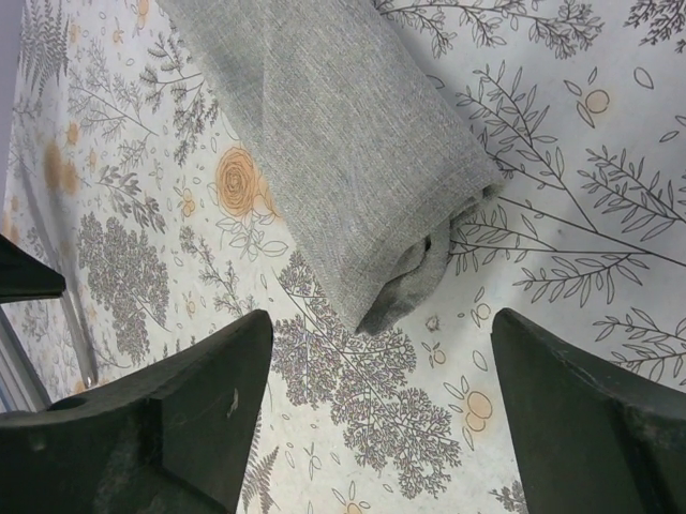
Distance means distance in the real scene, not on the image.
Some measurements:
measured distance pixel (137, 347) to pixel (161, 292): 2.3 in
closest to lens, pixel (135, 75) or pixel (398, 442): pixel (398, 442)
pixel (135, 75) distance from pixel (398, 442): 11.9 in
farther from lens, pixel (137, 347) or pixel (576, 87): pixel (137, 347)
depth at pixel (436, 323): 7.4 in
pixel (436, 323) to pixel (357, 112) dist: 3.6 in
